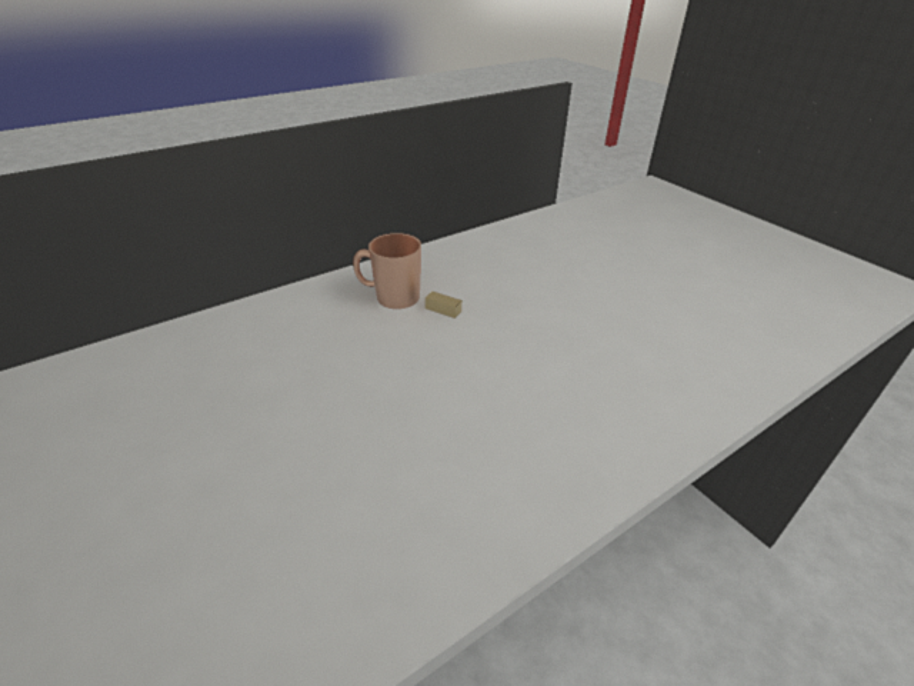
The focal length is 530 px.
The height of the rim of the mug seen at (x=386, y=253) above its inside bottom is 8.8 cm.
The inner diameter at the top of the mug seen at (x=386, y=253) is 7.2 cm.
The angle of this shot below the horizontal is 39°.
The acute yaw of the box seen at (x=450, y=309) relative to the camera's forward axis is 62°.
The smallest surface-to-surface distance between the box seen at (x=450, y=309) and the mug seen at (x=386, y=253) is 1.9 cm.
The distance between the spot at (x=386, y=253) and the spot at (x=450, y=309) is 13.8 cm.
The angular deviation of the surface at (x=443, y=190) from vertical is 0°.
